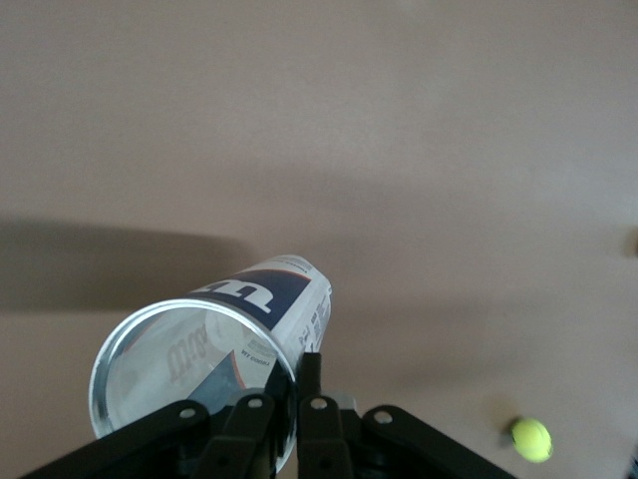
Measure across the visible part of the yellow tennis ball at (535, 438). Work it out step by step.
True size ≈ 6.1 cm
Edge pixels: (515, 444), (549, 435)
Size in the image = √((549 − 515)² + (444 − 435)²) = 35 px
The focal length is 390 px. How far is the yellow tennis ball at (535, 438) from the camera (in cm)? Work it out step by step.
Distance from the camera = focal length × true size ÷ size in the image = 390 × 6.1 ÷ 35 = 68.0 cm
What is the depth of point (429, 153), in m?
0.462
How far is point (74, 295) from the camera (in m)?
0.330
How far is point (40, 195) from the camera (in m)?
0.300
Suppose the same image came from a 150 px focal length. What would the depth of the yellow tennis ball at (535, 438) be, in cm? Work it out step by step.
Distance from the camera = focal length × true size ÷ size in the image = 150 × 6.1 ÷ 35 = 26.1 cm
